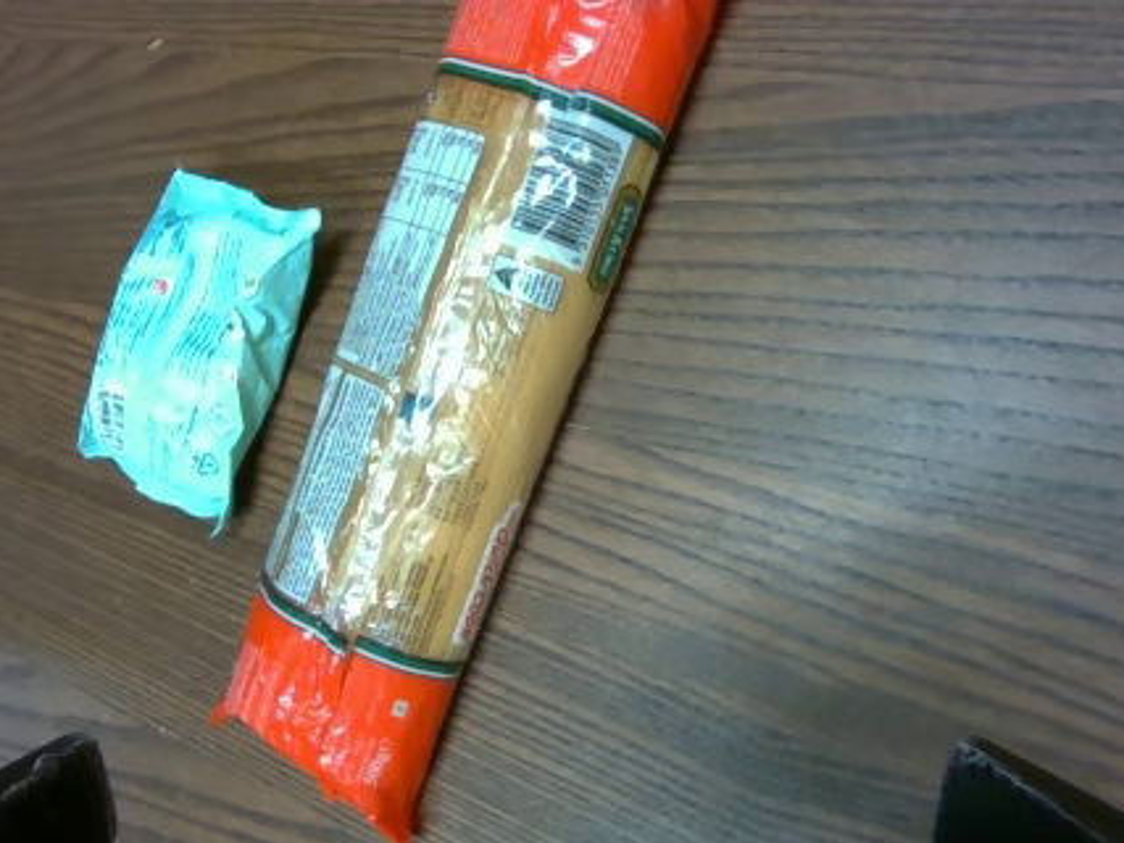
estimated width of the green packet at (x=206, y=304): 7.2 cm
